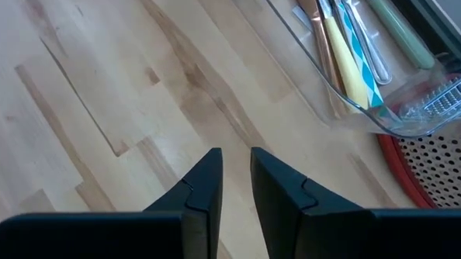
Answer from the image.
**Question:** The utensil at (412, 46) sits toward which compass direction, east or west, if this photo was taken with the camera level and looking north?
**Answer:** East

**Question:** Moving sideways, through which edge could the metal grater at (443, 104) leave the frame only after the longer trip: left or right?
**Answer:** Left

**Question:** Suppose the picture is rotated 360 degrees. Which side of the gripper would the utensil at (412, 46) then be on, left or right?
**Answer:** Right

